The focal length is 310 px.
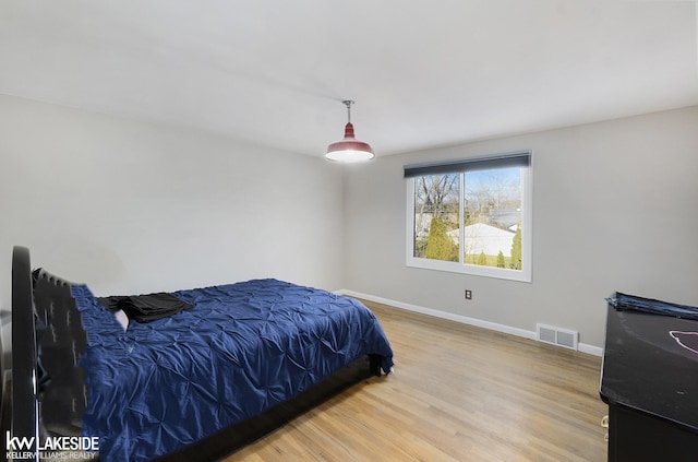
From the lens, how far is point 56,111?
2.62 metres

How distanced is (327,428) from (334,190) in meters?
3.54

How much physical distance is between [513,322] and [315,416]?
8.21 feet

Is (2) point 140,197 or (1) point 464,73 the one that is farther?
(2) point 140,197

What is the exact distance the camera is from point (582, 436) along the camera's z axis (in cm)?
191

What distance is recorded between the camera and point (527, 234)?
3.44 metres

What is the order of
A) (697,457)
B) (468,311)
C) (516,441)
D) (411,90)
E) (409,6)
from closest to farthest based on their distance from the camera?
(697,457)
(409,6)
(516,441)
(411,90)
(468,311)

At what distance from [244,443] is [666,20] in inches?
124

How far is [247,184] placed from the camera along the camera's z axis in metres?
3.90

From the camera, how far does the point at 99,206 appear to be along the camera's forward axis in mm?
2816

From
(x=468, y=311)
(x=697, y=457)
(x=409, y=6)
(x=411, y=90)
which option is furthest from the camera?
(x=468, y=311)

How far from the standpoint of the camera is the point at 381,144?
3.94m

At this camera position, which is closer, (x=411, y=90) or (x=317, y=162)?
(x=411, y=90)

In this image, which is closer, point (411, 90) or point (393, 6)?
point (393, 6)

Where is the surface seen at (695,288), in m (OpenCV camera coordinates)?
(2.81, 0.47, 2.55)

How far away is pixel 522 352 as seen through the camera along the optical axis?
3.07 metres

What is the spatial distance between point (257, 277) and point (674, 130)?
14.4 feet

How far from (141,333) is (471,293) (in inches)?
132

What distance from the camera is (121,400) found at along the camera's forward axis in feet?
4.67

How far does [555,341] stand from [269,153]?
12.8 feet

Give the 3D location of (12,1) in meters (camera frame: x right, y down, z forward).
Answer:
(-1.49, -1.02, 1.40)

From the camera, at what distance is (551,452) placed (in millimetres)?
1785

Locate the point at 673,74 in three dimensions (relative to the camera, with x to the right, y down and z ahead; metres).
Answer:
(2.10, -1.01, 2.04)
